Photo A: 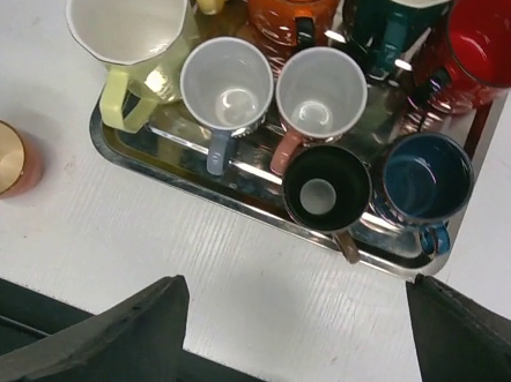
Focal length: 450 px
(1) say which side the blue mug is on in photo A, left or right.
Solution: right
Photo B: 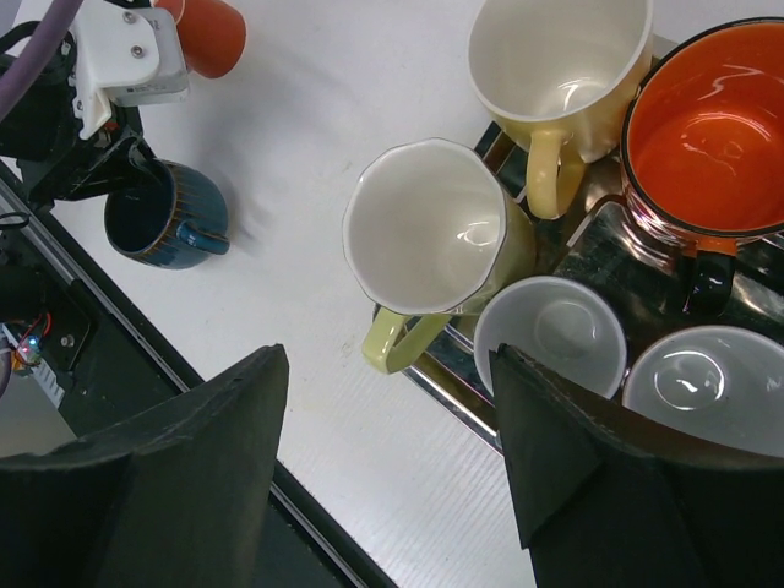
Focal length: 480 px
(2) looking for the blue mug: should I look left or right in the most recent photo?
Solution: left
